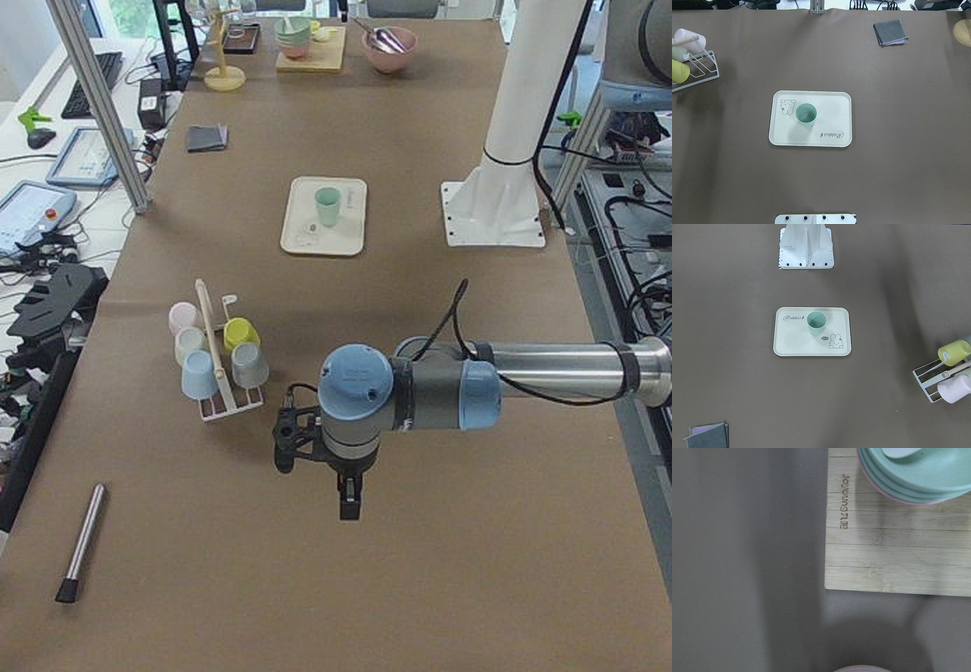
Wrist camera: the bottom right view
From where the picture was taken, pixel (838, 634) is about 32.4 cm away.
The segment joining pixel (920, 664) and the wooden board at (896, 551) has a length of 17.5 cm.
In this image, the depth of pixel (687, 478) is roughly 31.8 cm.
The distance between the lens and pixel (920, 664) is 31.7 cm.
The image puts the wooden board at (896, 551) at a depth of 28.4 cm.
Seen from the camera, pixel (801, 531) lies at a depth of 31.0 cm.
